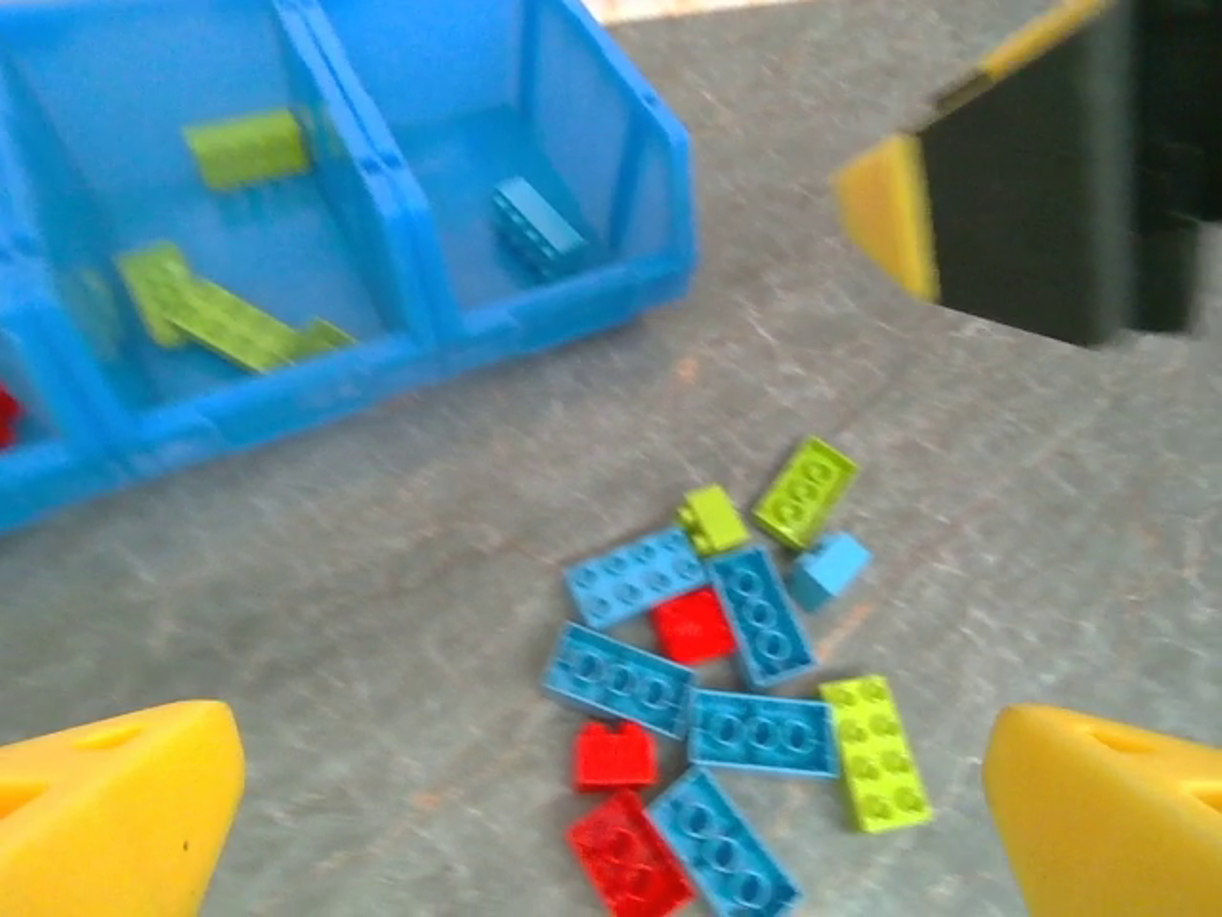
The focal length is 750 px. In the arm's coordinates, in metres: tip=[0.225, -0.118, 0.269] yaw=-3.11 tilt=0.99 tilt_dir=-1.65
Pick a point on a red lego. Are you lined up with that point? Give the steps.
Red lego: at (690, 621)
Spot straight below the gripper: (524, 849)
Offset right in the image: about 0.073 m
Offset up in the image: about 0.096 m
Image right, in the arm's axes = (cos(yaw), sin(yaw)) = (cos(-3.11), sin(-3.11)) = (-1.000, -0.032)
Image up, in the arm's axes = (-sin(yaw), cos(yaw)) = (0.032, -1.000)
Move = offset right * image right + offset up * image up = 0.073 * (-1.000, -0.032) + 0.096 * (0.032, -1.000) = (-0.070, -0.098) m
Target = tip + move = (0.225, -0.118) + (-0.070, -0.098) = (0.155, -0.216) m
Length of the move = sqrt((-0.070)^2 + (-0.098)^2) = 0.120 m
Lined up (within 0.02 m)? 0.120 >= 0.02, so no
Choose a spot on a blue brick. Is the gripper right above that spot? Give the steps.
Blue brick: at (722, 854)
Spot straight below the gripper: (524, 849)
Offset right in the image: about 0.081 m
Offset up in the image: about -0.004 m
Image right, in the arm's axes = (cos(yaw), sin(yaw)) = (cos(-3.11), sin(-3.11)) = (-1.000, -0.032)
Image up, in the arm's axes = (-sin(yaw), cos(yaw)) = (0.032, -1.000)
Move = offset right * image right + offset up * image up = 0.081 * (-1.000, -0.032) + (-0.004) * (0.032, -1.000) = (-0.081, 0.001) m
Target = tip + move = (0.225, -0.118) + (-0.081, 0.001) = (0.144, -0.117) m
Length of the move = sqrt((-0.081)^2 + 0.001^2) = 0.081 m
Lined up (within 0.02 m)? 0.081 >= 0.02, so no
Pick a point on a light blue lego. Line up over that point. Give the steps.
Light blue lego: at (774, 644)
Spot straight below the gripper: (524, 849)
Offset right in the image: about 0.115 m
Offset up in the image: about 0.086 m
Image right, in the arm's axes = (cos(yaw), sin(yaw)) = (cos(-3.11), sin(-3.11)) = (-1.000, -0.032)
Image up, in the arm's axes = (-sin(yaw), cos(yaw)) = (0.032, -1.000)
Move = offset right * image right + offset up * image up = 0.115 * (-1.000, -0.032) + 0.086 * (0.032, -1.000) = (-0.112, -0.090) m
Target = tip + move = (0.225, -0.118) + (-0.112, -0.090) = (0.113, -0.208) m
Length of the move = sqrt((-0.112)^2 + (-0.090)^2) = 0.144 m
Lined up to begin with (within 0.02 m)? 0.144 >= 0.02, so no
